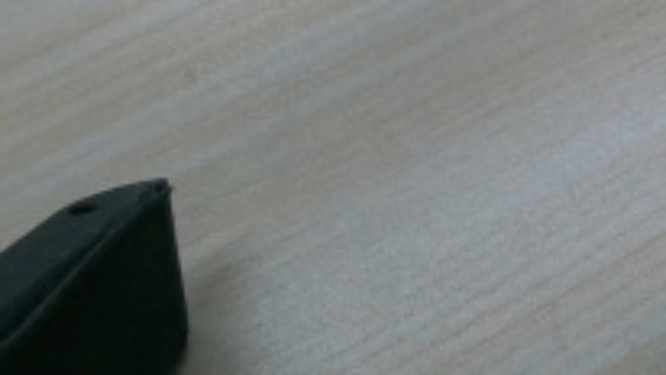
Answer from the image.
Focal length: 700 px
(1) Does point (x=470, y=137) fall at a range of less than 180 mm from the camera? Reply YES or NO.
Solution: YES.
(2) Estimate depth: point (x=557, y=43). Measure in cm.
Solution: 12.7 cm.
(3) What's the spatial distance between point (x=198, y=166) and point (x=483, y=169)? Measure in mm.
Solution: roughly 50 mm
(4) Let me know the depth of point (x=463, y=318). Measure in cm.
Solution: It's about 11.3 cm away.
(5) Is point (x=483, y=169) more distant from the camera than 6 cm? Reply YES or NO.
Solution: YES.
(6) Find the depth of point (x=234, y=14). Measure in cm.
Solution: About 14.1 cm from the camera.
